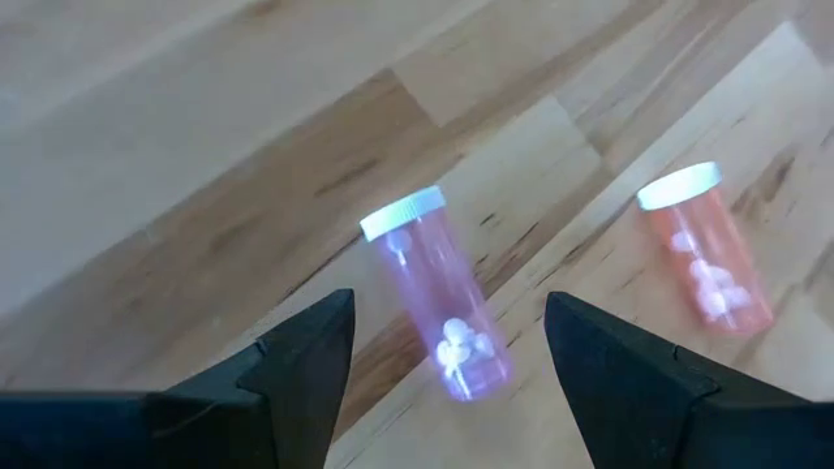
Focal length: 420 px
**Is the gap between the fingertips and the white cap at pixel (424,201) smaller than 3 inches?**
yes

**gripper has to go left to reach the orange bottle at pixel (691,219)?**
no

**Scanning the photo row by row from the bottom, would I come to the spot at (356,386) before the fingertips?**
Yes.

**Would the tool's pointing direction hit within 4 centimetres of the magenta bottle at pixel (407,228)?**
yes

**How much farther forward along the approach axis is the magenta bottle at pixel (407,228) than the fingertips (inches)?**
Looking down the gripper's axis, the fingertips are behind the magenta bottle at pixel (407,228) by 0.9 inches.

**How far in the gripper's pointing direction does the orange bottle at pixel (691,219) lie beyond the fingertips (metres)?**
Measured along the approach axis, the fingertips are short of the orange bottle at pixel (691,219) by 0.061 metres.

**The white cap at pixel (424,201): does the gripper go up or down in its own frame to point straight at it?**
In the end effector's frame, the vertical direction toward the white cap at pixel (424,201) is up.

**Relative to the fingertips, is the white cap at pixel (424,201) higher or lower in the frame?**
The white cap at pixel (424,201) is higher in the frame.

